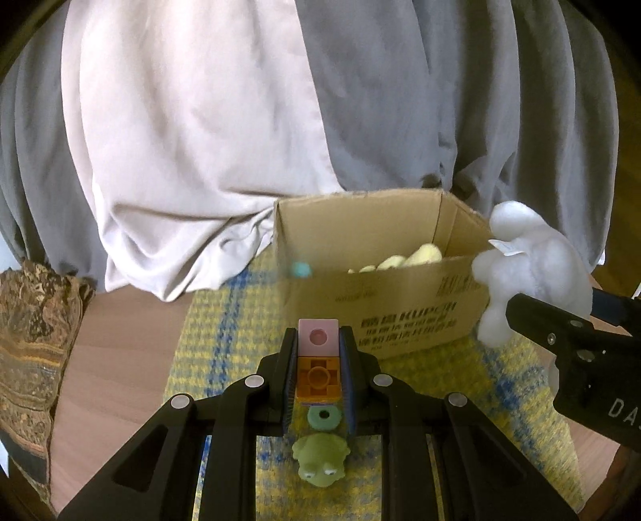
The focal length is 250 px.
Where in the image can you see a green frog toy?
(320,461)

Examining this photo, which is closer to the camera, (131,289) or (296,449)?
(296,449)

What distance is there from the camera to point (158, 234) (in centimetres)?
34.2

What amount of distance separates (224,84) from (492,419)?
1.750 feet

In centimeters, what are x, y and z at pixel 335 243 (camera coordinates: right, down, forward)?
(2.3, -3.9, 32.9)

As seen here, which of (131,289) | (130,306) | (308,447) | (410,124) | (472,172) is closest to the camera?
(308,447)

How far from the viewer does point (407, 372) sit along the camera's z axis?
0.863 feet

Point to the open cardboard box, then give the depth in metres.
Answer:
[384, 296], 0.197 metres

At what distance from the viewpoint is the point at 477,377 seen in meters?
0.241

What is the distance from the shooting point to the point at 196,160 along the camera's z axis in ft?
1.055

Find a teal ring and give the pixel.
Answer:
(323,418)

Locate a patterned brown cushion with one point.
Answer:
(32, 345)

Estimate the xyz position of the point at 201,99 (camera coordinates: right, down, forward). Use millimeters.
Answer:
(-166, -245, 259)

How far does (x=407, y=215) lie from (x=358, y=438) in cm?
28.2

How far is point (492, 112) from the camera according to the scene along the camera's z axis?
23.4 cm

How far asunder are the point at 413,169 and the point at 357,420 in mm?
388

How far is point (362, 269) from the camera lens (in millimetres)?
363

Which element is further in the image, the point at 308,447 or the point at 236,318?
the point at 236,318

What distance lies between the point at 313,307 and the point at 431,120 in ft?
1.047

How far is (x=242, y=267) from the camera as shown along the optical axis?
0.421 metres

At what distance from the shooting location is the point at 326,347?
0.370 ft

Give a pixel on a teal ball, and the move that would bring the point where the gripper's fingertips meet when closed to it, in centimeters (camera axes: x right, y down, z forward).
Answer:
(301, 269), offset (-1.9, -3.8, 16.0)
